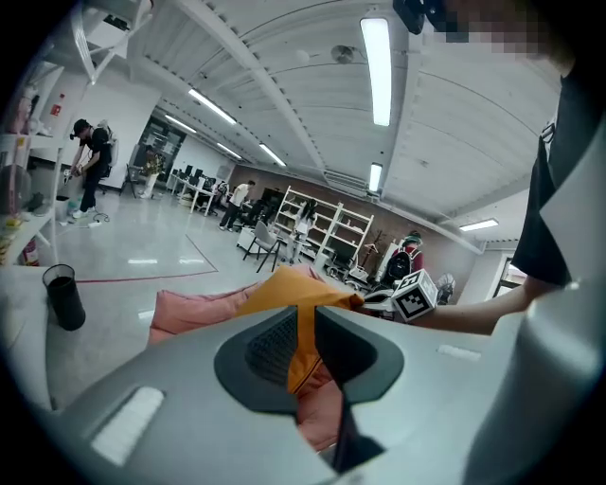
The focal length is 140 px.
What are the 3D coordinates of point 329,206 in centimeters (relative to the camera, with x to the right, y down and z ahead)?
(74.1, -98.9, 441.5)

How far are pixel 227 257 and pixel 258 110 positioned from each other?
303.7cm

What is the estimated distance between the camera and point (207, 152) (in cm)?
419.7

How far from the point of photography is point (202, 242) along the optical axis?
7.188 ft

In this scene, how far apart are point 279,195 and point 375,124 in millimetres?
3480

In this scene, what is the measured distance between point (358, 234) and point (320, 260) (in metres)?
1.45

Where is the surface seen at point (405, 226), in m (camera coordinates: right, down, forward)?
(3.071, -0.345, 3.848)

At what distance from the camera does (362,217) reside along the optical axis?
413.0 centimetres

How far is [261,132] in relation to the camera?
3247 millimetres

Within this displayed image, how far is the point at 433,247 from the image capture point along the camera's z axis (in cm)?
349.6

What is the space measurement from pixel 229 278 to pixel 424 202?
185.21 inches

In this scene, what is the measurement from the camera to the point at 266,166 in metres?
4.84

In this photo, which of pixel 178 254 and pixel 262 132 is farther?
pixel 262 132

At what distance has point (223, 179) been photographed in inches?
184.02

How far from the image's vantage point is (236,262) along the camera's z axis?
2169 mm

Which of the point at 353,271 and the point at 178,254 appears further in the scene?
the point at 353,271

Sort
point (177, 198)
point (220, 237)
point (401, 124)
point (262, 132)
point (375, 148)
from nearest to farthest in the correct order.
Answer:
point (401, 124)
point (375, 148)
point (220, 237)
point (262, 132)
point (177, 198)
